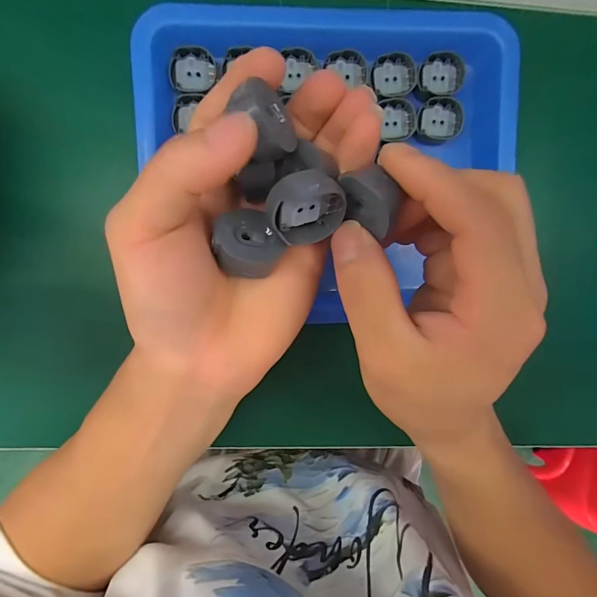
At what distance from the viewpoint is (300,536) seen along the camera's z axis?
255 millimetres

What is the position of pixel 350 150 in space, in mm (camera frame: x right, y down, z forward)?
(21, -60, 154)

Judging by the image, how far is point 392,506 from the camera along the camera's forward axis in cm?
24.3

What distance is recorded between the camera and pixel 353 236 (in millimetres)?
149

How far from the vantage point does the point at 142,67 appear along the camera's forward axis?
206mm

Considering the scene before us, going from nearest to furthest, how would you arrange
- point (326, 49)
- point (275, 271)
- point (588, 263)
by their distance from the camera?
point (275, 271) < point (326, 49) < point (588, 263)

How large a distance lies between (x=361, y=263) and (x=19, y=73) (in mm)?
290

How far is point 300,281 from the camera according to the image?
164 millimetres

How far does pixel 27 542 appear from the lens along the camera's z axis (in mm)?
209

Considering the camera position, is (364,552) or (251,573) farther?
(364,552)

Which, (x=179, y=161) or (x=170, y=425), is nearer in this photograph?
(x=179, y=161)

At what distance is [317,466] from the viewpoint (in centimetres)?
30.4

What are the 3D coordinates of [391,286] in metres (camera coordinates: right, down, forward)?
(0.035, -0.005, 0.143)

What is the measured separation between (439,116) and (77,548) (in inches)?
12.54

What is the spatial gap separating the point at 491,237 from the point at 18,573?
28.7cm

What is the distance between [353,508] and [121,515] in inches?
5.89

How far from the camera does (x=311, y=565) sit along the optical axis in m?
0.237

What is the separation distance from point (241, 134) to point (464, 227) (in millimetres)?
80

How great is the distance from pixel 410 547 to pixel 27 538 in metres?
0.215

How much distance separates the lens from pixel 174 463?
7.52 inches

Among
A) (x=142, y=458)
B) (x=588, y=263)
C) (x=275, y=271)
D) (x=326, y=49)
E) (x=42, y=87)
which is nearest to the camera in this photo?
(x=275, y=271)

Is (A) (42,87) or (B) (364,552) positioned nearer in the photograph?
(B) (364,552)

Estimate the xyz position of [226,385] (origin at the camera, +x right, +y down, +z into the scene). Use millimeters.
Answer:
(-31, 37, 162)
